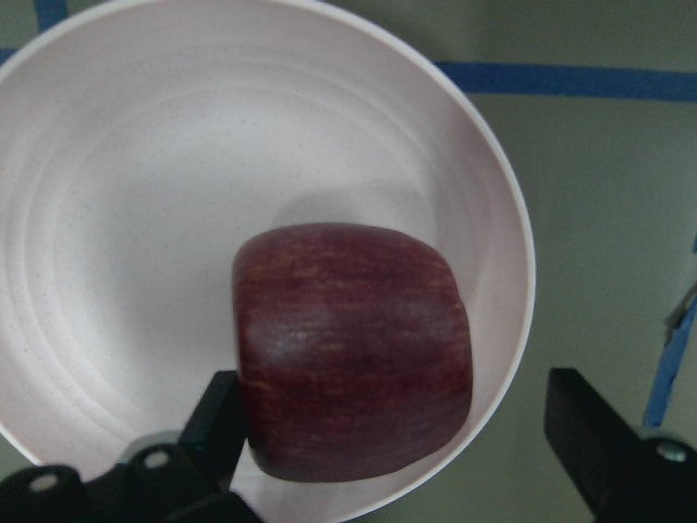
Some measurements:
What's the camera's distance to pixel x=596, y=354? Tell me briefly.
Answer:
It's 0.217 meters away.
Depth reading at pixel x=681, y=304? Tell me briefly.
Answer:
Looks like 0.211 meters.
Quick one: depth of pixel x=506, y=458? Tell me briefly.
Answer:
I'd estimate 0.234 meters.
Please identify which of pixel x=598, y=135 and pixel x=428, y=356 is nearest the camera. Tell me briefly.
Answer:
That's pixel x=428, y=356.
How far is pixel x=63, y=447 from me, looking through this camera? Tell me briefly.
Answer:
Maybe 0.189 meters.
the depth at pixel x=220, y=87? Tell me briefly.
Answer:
0.163 meters, roughly.
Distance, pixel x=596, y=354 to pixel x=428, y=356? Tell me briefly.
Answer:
My estimate is 0.124 meters.
